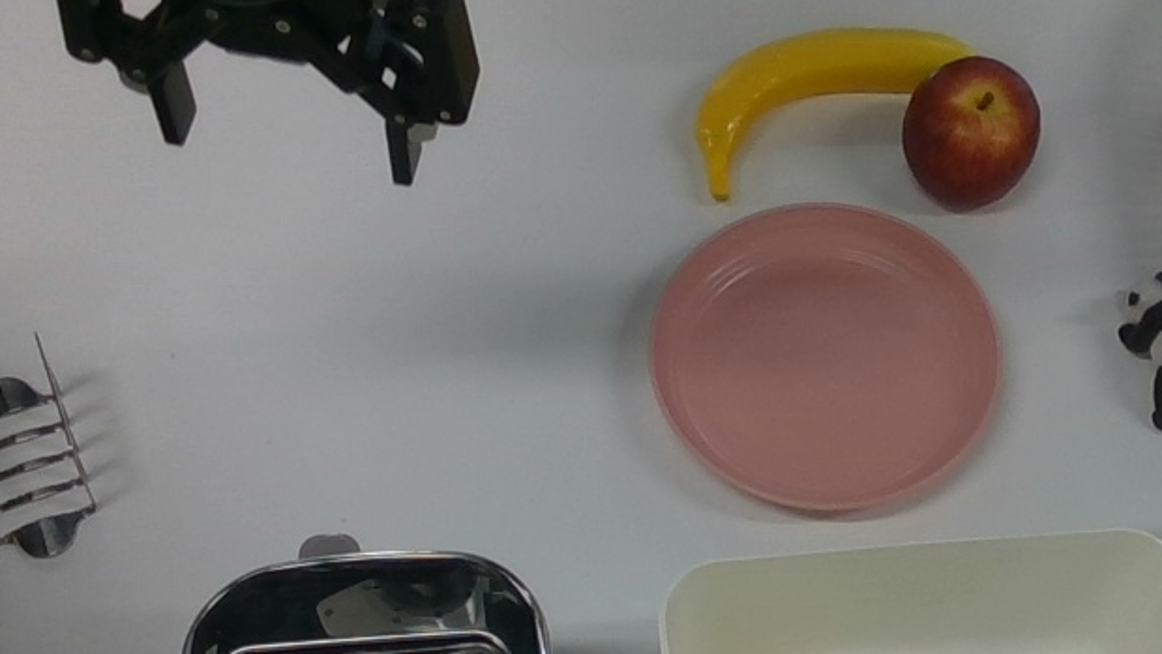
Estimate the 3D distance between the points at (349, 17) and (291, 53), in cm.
3.5
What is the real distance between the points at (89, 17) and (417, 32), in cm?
12.7
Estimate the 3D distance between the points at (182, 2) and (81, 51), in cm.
5.6
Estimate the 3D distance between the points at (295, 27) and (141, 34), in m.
0.084
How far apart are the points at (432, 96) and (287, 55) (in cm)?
5.4
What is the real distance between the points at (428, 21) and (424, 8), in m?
0.005
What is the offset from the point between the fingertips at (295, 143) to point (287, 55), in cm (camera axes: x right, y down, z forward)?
1.5, -1.8, -6.3
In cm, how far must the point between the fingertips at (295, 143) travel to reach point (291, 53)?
6.8
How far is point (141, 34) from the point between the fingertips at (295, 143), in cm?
7.2
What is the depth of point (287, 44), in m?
0.604
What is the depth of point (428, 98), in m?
0.631
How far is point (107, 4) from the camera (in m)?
0.639
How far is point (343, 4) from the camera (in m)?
0.595
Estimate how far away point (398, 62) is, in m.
0.645
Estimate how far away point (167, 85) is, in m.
0.653
